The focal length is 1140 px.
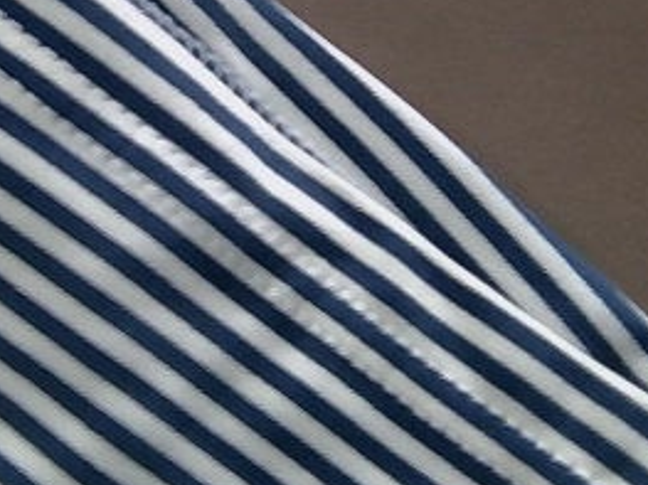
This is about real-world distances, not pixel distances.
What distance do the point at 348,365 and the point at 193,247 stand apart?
0.027 m

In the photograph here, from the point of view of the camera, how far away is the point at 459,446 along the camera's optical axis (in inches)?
6.34

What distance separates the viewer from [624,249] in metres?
0.170

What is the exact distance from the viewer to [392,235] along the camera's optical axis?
161mm

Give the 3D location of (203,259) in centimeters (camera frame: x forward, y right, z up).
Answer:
(15.4, -1.6, -0.2)

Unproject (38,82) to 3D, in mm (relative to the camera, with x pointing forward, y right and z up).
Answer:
(150, -39, 22)

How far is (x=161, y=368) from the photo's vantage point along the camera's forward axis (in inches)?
5.97

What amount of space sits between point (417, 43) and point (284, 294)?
42 millimetres

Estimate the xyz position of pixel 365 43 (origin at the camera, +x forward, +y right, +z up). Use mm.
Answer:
(165, 6, 29)

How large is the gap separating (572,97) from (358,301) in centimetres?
4.4

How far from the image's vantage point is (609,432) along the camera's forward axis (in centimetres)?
16.4

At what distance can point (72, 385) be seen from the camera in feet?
0.488

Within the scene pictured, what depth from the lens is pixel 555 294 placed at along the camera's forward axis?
166mm

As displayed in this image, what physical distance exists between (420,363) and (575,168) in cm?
3.7

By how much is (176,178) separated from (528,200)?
5.1 cm

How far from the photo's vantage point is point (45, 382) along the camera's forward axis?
14.8cm

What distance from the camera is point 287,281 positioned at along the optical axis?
6.18 inches
